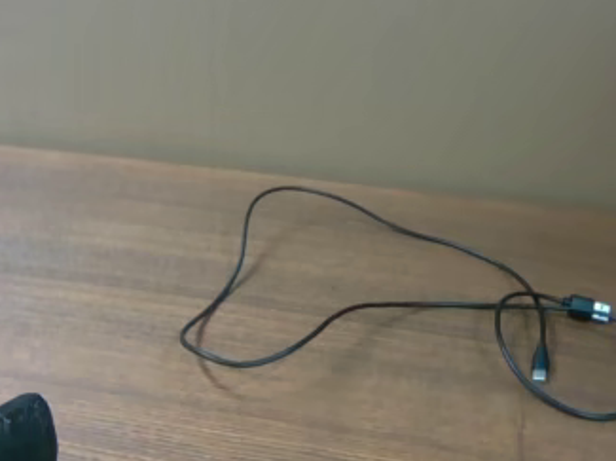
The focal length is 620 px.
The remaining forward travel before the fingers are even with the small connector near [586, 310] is 0.30 metres.
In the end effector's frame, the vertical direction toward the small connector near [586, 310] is down.
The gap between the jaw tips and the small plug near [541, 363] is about 0.33 metres.
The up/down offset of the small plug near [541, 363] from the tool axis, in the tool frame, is 0.19 metres down.
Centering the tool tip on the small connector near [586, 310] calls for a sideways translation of 0.17 metres right.
